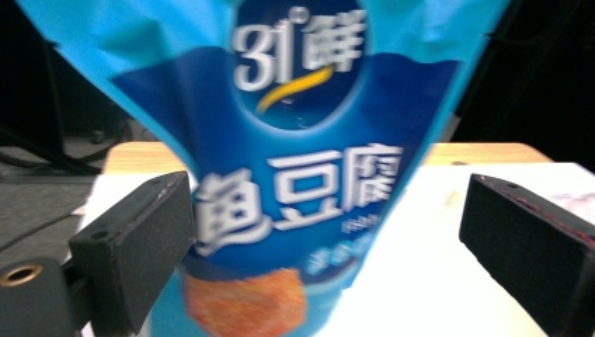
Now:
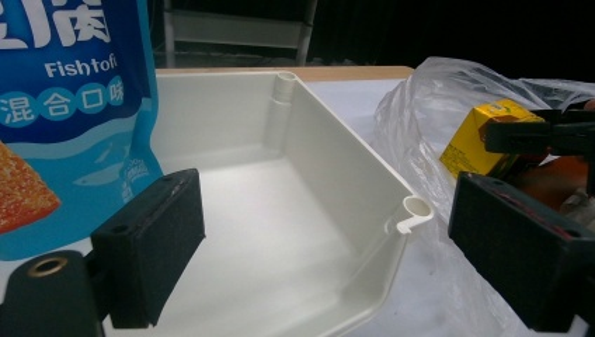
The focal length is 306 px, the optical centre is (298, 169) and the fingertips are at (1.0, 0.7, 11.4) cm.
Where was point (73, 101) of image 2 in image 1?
[352, 249]
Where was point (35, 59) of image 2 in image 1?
[341, 220]
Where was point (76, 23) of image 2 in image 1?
[371, 188]
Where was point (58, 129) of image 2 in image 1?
[332, 272]
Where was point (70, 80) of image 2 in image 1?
[355, 232]
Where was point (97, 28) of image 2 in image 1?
[383, 191]
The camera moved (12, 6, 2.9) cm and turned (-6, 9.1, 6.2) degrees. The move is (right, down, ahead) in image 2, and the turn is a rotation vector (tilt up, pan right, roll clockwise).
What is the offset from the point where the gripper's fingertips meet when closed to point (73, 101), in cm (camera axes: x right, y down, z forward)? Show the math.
In image 1: (352, 249)
Lens distortion: small
Corrected for the turn = (352, 249) rotated by (6, -9.1, -6.2) degrees = (309, 211)
Parallax in x = 309 - 73 = 236 px
Pixels from centre = 309 - 298 = 11 px
Depth = (focal length × move right - pixels from centre × move ahead) / parallax = (306 × 12 - 11 × 2.9) / 236 = (3672 - 31.9) / 236 = 3640.1 / 236 = 15.4 cm
Right of the camera ≈ -11.5 cm
Down from the camera ≈ -3.4 cm
From the fingertips = (right, down, depth) - fingertips = (-11.5, -3.4, 15.4) - (1.0, 0.7, 11.4) = (-12.5, -4.1, 4.0) cm
Between the fingers? no
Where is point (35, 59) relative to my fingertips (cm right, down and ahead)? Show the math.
In image 1: (341, 220)
Lens distortion: small
Corrected for the turn = (341, 220) rotated by (6, -9.1, -6.2) degrees = (295, 185)
Parallax in x = 295 - 35 = 260 px
Pixels from centre = 295 - 298 = -3 px
Depth = (focal length × move right - pixels from centre × move ahead) / parallax = (306 × 12 - (-3) × 2.9) / 260 = (3672 - (-8.7)) / 260 = 3680.7 / 260 = 14.2 cm
Right of the camera = (x - centre x) × depth / focal length = (35 - 298) × 14.2 / 306 = -12.2 cm
Down from the camera = (y - centre y) × depth / focal length = (59 - 169) × 14.2 / 306 = -5.1 cm
From the fingertips = (right, down, depth) - fingertips = (-12.2, -5.1, 14.2) - (1.0, 0.7, 11.4) = (-13.2, -5.8, 2.8) cm
Between the fingers? no
